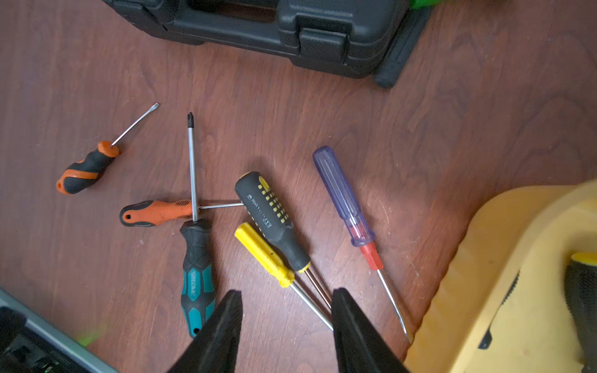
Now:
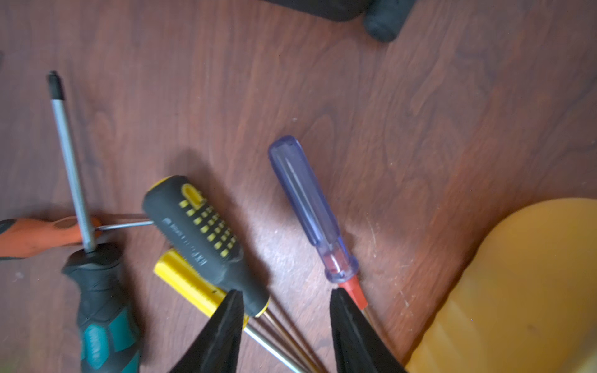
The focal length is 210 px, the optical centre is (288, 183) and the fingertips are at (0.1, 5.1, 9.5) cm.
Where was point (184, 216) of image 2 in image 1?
[260, 194]
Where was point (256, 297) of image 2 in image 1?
[301, 256]
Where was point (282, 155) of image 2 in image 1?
[322, 158]
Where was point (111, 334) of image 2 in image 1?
[202, 279]
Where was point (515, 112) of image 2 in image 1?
[485, 128]
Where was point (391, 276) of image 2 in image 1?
[403, 250]
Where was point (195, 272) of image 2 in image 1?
[260, 236]
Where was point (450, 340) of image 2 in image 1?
[452, 297]
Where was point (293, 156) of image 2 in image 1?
[329, 158]
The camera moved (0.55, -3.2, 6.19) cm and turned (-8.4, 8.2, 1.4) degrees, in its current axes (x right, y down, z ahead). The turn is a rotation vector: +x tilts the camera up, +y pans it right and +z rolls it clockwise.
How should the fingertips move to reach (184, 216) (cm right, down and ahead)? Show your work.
Same point in image 1: (260, 194)
Lens distortion: small
Without the rotation = (260, 194) rotated by (8.4, -8.2, -1.4) degrees = (228, 164)
Parallax in y = 164 − 216 = -52 px
Pixels from centre = 164 − 183 = -19 px
Depth = (focal length × move down − pixels from centre × move ahead) / parallax = (210 × (-3.2) − (-19) × 6.19) / (-52) = (-672 − (-117.61)) / (-52) = -554.39 / (-52) = 10.7 cm
Right of the camera = (x − centre x) × depth / focal length = (184 − 288) × 10.7 / 210 = -5.3 cm
Down from the camera = (y − centre y) × depth / focal length = (216 − 183) × 10.7 / 210 = 1.7 cm
Offset = (right, down, depth) − fingertips = (-5.3, 1.7, 10.7) − (0.1, 5.1, 9.5) = (-5.4, -3.4, 1.2) cm
Would closing now pinch that exact spot? no
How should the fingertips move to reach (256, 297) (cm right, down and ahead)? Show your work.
Same point in image 1: (301, 256)
Lens distortion: small
Without the rotation = (301, 256) rotated by (8.4, -8.2, -1.4) degrees = (272, 223)
Parallax in y = 223 − 297 = -74 px
Pixels from centre = 223 − 183 = 40 px
Depth = (focal length × move down − pixels from centre × move ahead) / parallax = (210 × (-3.2) − 40 × 6.19) / (-74) = (-672 − 247.6) / (-74) = -919.6 / (-74) = 12.4 cm
Right of the camera ≈ -1.9 cm
Down from the camera ≈ 6.3 cm
Offset = (right, down, depth) − fingertips = (-1.9, 6.3, 12.4) − (0.1, 5.1, 9.5) = (-2.0, 1.2, 2.9) cm
Would closing now pinch that exact spot? no
